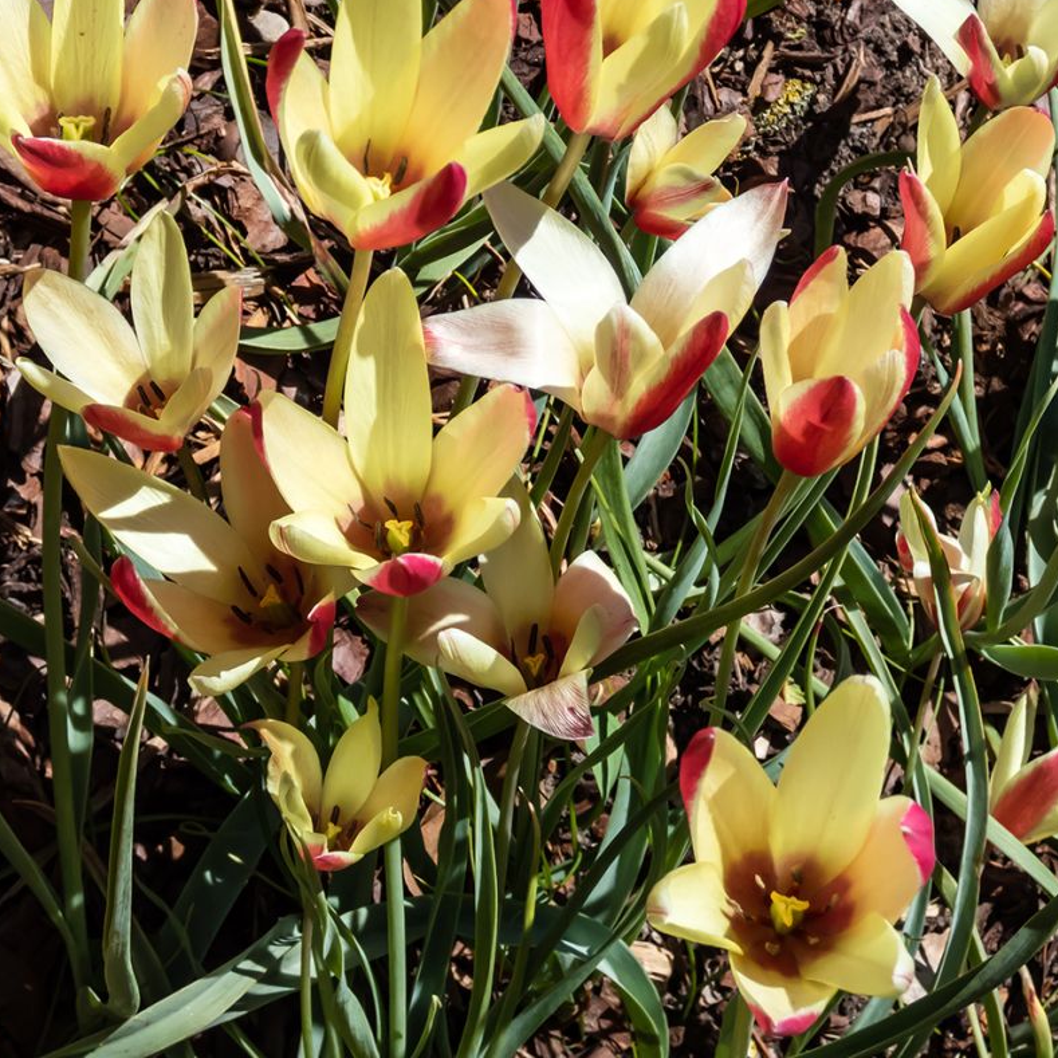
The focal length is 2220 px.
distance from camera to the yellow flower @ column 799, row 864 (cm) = 43.8
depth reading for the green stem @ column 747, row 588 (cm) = 46.1
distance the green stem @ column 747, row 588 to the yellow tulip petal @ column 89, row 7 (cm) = 18.0
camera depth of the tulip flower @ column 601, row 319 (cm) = 43.1
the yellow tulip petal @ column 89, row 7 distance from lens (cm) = 45.0
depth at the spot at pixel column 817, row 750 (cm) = 42.7
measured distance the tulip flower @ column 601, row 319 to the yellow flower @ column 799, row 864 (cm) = 11.4
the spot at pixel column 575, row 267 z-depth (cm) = 44.5
